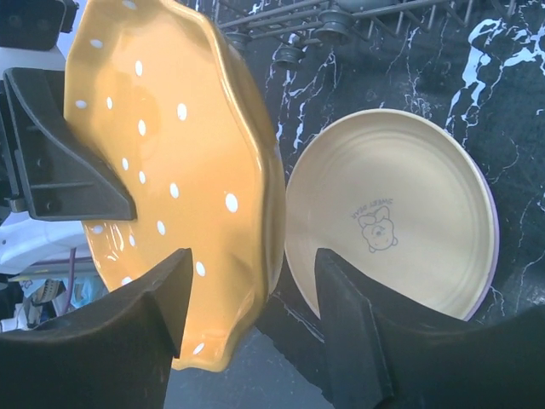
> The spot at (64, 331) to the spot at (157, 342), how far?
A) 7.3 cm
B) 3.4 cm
B
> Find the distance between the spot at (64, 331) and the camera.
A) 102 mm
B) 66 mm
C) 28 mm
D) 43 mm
B
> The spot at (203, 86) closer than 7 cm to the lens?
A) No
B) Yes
A
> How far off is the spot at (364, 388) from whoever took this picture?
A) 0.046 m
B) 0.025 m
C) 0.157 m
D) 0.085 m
D
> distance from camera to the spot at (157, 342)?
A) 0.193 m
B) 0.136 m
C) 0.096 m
C
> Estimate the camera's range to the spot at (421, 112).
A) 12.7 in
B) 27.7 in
A
